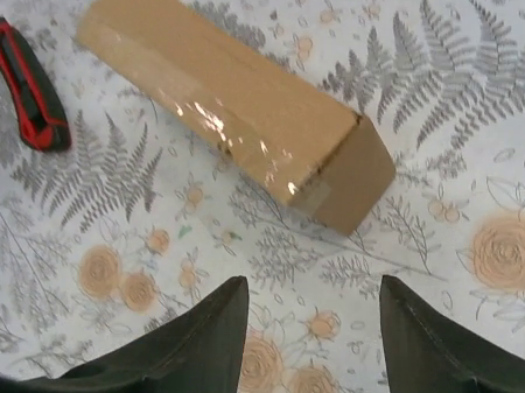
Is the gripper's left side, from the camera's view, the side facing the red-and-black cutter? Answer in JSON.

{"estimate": "yes"}

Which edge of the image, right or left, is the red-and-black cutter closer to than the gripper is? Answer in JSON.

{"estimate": "left"}

